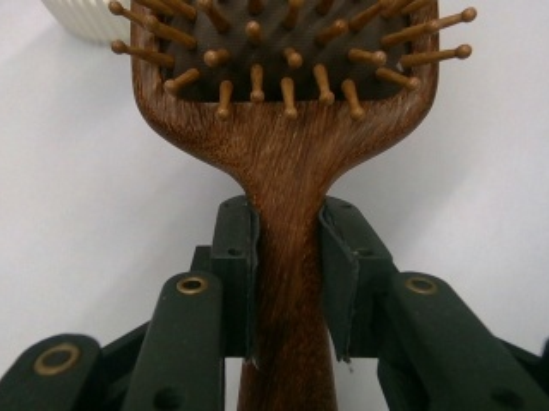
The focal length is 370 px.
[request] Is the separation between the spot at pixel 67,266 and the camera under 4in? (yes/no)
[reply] no
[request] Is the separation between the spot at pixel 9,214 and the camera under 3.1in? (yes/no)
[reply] no
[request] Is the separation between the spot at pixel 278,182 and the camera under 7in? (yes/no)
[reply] yes
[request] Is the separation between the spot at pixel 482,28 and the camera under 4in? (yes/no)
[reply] no
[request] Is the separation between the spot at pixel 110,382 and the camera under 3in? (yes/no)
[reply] yes
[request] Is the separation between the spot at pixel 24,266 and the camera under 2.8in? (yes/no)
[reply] no
